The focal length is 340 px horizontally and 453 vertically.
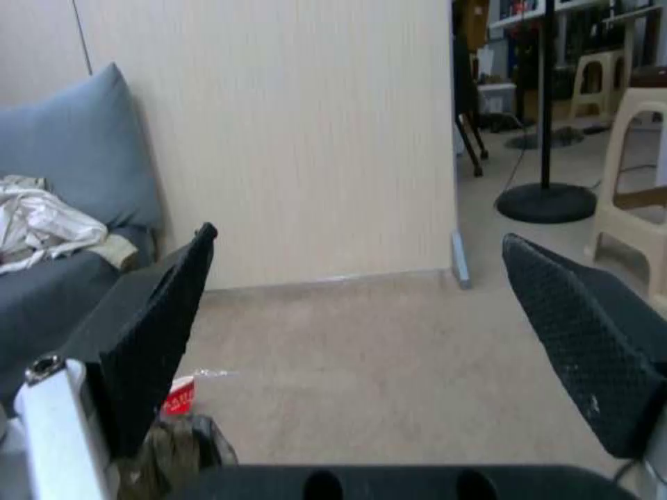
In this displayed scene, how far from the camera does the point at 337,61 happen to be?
1.11 metres

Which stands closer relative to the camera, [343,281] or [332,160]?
[332,160]

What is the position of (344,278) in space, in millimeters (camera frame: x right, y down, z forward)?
(43, 80, 1310)

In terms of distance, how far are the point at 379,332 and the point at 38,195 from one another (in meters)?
1.14

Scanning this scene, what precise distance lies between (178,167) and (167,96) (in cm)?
19.2

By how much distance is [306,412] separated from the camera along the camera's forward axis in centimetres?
80.1

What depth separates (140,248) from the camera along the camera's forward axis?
4.057 feet

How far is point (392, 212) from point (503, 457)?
0.72m

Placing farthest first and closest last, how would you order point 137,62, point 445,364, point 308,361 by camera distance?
1. point 137,62
2. point 308,361
3. point 445,364

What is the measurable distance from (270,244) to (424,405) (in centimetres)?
76.8

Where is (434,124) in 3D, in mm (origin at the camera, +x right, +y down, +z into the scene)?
(335, -314, 1122)

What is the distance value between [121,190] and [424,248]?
1095 millimetres

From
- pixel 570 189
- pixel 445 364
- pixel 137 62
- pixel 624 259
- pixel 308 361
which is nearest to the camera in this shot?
pixel 445 364

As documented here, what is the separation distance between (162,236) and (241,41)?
26.17 inches

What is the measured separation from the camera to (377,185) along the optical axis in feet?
3.94

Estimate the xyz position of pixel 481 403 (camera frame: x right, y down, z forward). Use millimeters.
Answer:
(322, 250, 735)

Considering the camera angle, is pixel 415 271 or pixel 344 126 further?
pixel 415 271

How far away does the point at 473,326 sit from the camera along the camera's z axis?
37.85 inches

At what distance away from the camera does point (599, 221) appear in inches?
42.45

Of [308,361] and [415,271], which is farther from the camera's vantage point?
[415,271]

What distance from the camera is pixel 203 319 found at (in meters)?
1.24

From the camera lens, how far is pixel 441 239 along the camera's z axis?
3.996 ft

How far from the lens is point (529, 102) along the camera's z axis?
3.50 metres
